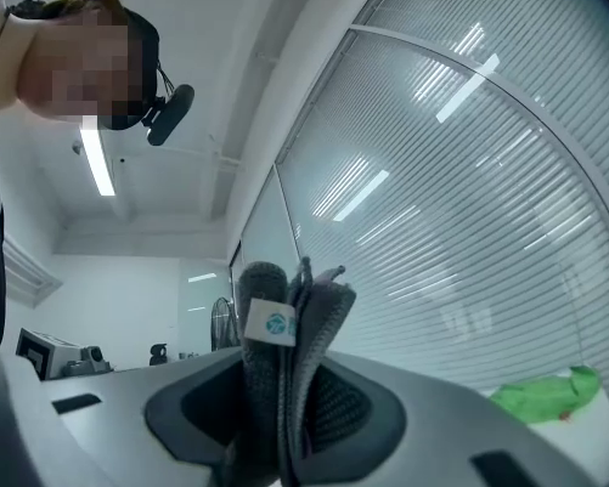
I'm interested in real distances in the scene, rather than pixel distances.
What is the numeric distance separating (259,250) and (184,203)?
194.2 centimetres

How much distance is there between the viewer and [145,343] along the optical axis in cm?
142.3

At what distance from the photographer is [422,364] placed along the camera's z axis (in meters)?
0.451

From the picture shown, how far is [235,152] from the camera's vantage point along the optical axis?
7.336 feet

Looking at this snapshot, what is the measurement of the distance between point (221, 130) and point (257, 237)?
1409 millimetres

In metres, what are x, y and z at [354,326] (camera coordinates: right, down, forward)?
(0.205, 0.325, 0.686)

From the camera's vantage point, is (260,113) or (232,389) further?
(260,113)

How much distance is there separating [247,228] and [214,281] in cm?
96.4

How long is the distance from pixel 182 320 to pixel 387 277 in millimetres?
2213

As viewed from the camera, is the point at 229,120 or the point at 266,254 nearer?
the point at 266,254

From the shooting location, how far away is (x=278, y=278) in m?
0.095

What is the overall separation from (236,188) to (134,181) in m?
1.500

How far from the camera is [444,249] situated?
448 mm

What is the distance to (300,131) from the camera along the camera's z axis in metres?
1.093

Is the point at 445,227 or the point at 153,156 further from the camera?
the point at 153,156

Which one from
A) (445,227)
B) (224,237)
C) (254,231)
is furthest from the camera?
(224,237)

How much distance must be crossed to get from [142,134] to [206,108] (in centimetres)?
82.4

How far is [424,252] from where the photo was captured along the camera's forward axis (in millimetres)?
495

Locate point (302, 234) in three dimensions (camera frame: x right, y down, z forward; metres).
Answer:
(-0.012, -0.048, 1.024)

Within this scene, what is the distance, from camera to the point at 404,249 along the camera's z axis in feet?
1.808

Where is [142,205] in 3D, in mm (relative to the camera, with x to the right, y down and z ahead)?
(-2495, -649, 2205)

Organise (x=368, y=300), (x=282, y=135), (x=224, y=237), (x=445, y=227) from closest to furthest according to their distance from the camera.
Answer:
(x=445, y=227)
(x=368, y=300)
(x=282, y=135)
(x=224, y=237)

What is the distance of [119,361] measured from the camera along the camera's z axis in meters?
1.178
